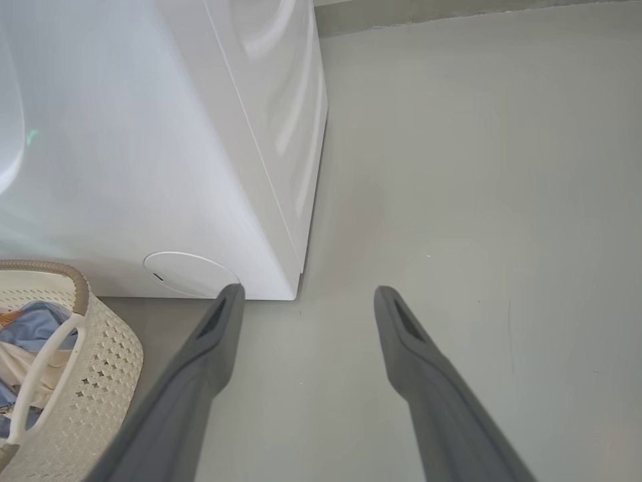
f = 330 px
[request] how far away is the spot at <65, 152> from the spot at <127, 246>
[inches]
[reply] My estimate is 4.7 in.
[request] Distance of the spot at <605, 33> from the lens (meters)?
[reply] The camera is 0.613 m from the spot at <605, 33>.
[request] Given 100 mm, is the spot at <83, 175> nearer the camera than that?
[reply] No
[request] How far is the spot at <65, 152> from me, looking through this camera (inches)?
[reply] Roughly 8.3 in.
